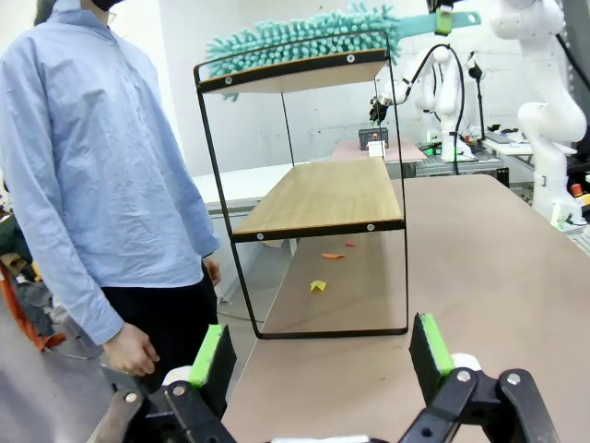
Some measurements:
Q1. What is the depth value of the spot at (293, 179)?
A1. 599mm

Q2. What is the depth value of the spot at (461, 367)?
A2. 97mm

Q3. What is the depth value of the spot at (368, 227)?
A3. 358mm

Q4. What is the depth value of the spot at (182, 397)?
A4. 91mm

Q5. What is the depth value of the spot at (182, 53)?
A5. 1850mm

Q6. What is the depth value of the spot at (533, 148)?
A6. 826mm

